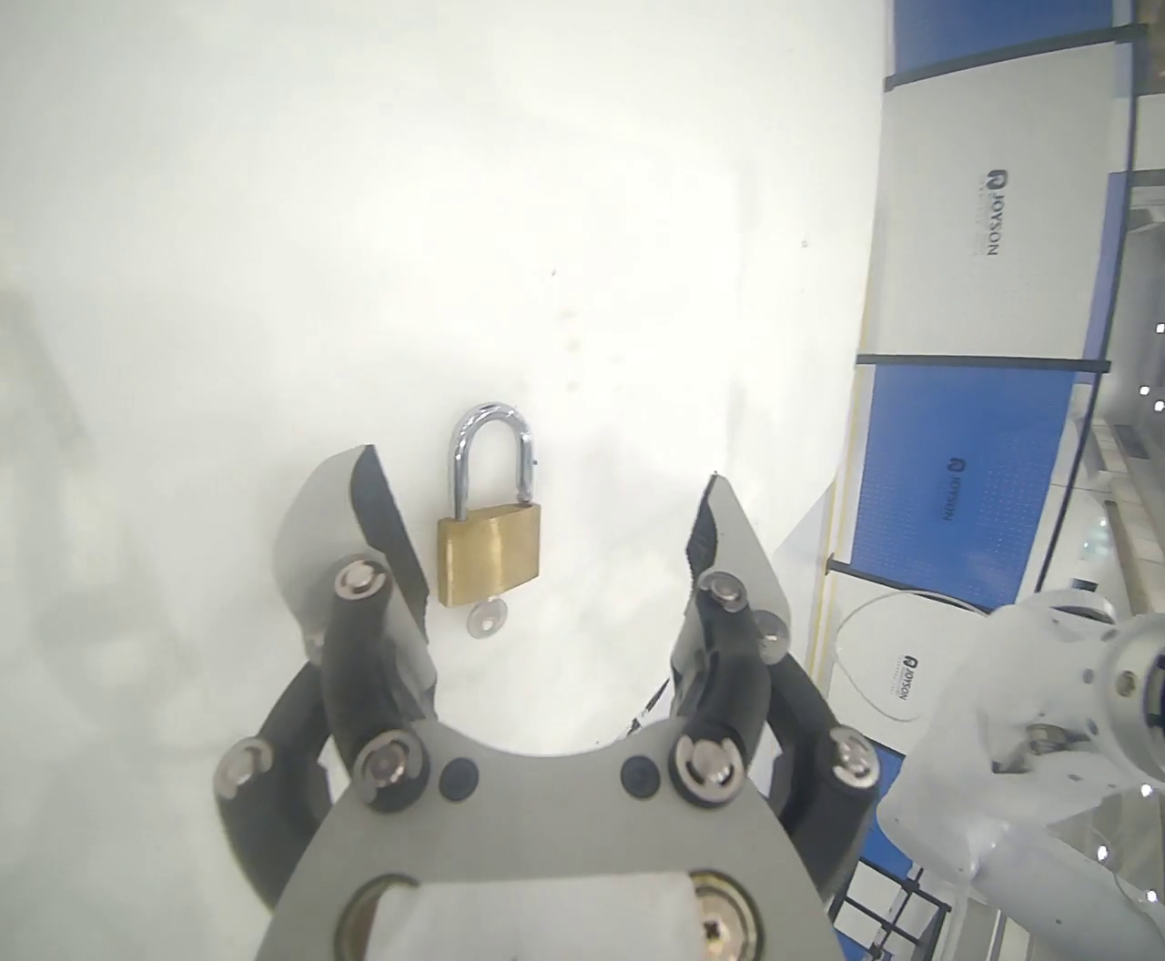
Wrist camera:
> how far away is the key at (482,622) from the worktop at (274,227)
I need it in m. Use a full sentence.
The direct distance between the worktop at (274,227) and the key at (482,622) works out to 0.159 metres.
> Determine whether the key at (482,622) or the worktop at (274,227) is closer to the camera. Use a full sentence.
Of the key at (482,622) and the worktop at (274,227), the lower depth value goes to the worktop.
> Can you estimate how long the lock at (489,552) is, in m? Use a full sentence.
The physical length of the lock at (489,552) comes to roughly 0.078 metres.
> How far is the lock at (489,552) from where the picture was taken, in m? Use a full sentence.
Looking through the camera, the lock at (489,552) is about 0.170 metres away.
